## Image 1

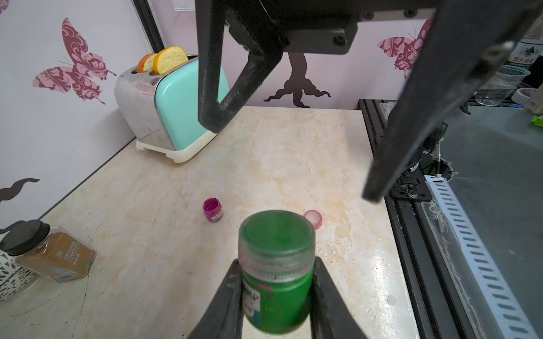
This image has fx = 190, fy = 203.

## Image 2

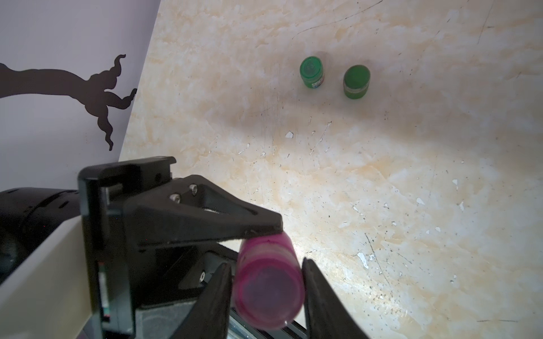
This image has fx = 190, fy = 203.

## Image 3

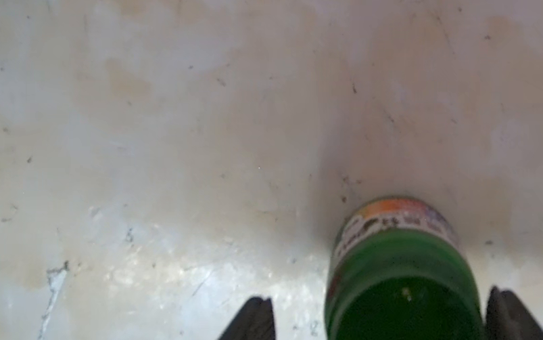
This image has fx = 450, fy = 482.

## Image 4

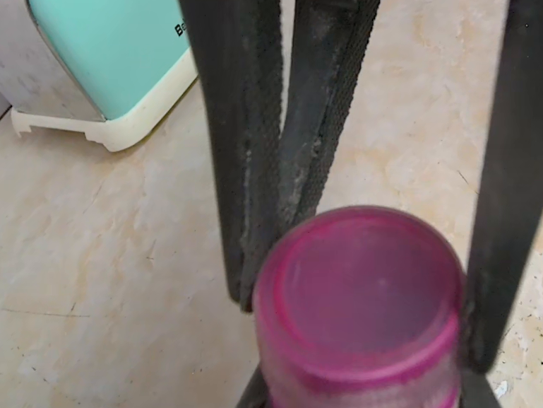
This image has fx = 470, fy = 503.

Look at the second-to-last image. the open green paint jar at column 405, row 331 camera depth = 9.6 cm.
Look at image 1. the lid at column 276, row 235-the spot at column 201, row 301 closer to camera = The lid at column 276, row 235.
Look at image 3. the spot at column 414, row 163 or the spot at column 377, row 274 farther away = The spot at column 414, row 163.
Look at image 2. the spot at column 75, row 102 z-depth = 45.8 cm.
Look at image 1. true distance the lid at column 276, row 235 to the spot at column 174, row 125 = 44.5 cm.
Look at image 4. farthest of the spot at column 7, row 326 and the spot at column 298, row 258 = The spot at column 7, row 326.
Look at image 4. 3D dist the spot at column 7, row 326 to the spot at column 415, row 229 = 42.9 cm.
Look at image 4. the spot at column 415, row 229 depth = 7.9 cm.
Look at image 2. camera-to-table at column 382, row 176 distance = 26.6 cm.
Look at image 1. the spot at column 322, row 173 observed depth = 44.1 cm.
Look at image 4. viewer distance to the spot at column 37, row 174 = 55.0 cm.
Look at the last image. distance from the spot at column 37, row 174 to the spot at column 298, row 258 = 53.0 cm.
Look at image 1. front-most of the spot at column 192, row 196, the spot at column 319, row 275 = The spot at column 319, row 275.
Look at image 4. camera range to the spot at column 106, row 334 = 39.6 cm.
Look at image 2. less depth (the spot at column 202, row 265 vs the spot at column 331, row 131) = The spot at column 202, row 265.
